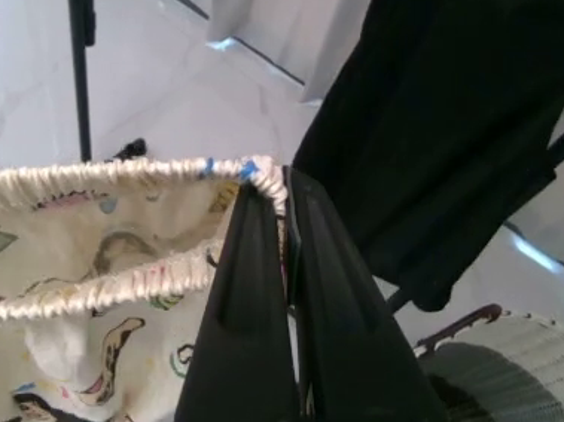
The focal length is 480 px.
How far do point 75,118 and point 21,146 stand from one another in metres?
0.169

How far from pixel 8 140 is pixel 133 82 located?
413 mm

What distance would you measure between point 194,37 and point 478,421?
54.15 inches

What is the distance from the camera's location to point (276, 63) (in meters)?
1.643

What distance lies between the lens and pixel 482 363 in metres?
0.917

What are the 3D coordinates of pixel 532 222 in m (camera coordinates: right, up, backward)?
(0.720, -0.032, -1.470)

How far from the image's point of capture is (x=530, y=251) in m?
1.497

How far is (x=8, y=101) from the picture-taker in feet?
4.124

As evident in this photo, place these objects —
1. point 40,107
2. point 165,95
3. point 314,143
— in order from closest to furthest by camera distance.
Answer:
point 314,143
point 40,107
point 165,95

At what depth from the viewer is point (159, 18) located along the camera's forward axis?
1.632m

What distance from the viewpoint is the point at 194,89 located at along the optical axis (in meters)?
1.494

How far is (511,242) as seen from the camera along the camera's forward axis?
1.499 m

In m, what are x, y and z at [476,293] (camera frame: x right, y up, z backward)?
(0.523, -0.223, -1.365)

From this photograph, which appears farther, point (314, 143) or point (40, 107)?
point (40, 107)

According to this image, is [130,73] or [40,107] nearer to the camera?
[40,107]

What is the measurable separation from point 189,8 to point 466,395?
146.7 cm

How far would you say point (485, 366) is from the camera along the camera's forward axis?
91.8 cm

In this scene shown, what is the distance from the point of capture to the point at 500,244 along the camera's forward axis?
1.484 meters

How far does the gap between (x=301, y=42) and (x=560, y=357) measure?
114.1 centimetres

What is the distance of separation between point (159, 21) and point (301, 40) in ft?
1.640

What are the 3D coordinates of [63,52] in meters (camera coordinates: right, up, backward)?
(-0.674, 0.488, -1.419)

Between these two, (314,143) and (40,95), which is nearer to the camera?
(314,143)

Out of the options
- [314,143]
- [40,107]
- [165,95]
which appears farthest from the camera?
[165,95]
